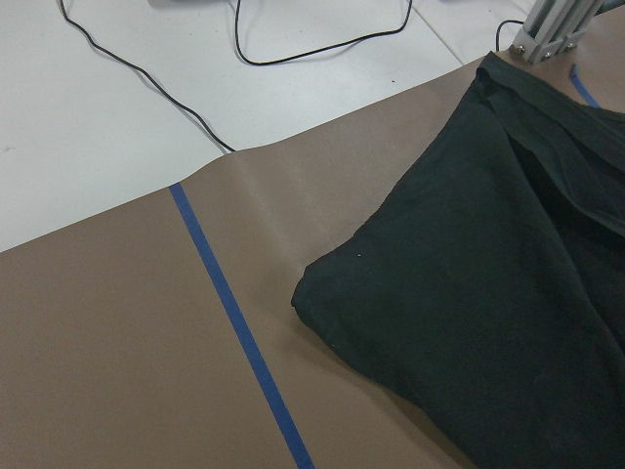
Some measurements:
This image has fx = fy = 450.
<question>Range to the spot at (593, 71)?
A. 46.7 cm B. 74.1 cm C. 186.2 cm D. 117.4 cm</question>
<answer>A</answer>
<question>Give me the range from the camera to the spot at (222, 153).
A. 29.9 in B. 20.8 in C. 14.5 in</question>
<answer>B</answer>
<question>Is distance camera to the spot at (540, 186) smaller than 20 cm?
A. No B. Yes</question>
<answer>A</answer>
